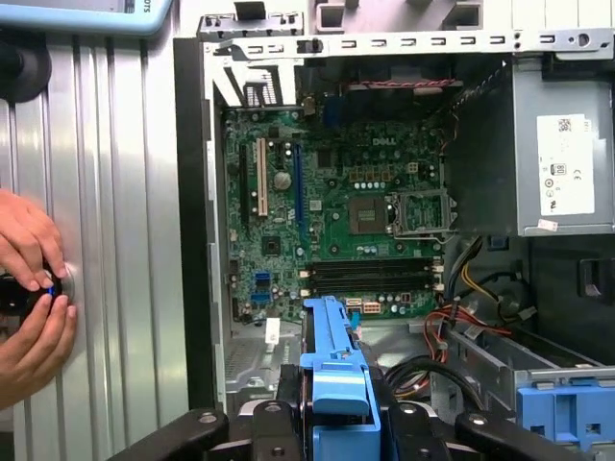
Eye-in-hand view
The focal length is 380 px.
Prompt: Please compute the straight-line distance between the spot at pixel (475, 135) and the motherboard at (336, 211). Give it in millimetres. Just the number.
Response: 162

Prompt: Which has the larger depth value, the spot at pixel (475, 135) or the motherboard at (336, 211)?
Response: motherboard at (336, 211)

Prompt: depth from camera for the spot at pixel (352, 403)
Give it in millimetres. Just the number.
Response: 112

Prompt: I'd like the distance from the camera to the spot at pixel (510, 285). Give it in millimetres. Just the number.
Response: 449

